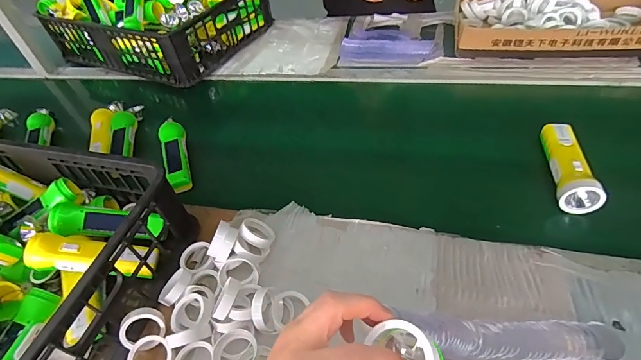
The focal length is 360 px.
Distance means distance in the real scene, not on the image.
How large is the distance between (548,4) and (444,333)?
2.157 ft

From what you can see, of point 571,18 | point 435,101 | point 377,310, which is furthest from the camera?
point 435,101

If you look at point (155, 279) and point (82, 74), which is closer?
point (155, 279)

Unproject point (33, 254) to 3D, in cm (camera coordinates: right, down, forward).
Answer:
(-36.7, 9.5, 44.3)

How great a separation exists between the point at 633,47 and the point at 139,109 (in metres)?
0.942

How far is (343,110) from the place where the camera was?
894 millimetres

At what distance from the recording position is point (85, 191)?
572 mm

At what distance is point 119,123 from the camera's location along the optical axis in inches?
28.17

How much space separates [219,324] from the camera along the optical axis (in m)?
0.433

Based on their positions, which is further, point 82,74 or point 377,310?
point 82,74

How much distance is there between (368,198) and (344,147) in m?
0.137

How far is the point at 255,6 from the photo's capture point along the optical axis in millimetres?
888

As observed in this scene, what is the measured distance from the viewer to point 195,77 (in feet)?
2.719

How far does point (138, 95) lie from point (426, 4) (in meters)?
0.769

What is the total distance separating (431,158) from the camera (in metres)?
0.866

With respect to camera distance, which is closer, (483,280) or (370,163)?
(483,280)

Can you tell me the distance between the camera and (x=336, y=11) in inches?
38.25

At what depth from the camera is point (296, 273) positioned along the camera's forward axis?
1.621 ft

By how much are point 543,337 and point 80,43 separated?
1.072 metres

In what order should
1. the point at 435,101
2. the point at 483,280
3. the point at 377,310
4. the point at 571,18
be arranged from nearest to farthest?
1. the point at 377,310
2. the point at 483,280
3. the point at 571,18
4. the point at 435,101

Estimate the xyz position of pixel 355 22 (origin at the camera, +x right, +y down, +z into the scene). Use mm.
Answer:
(85, -389, 917)

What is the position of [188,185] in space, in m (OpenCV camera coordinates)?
(-0.231, 0.010, 0.623)

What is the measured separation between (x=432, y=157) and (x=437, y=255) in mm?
421
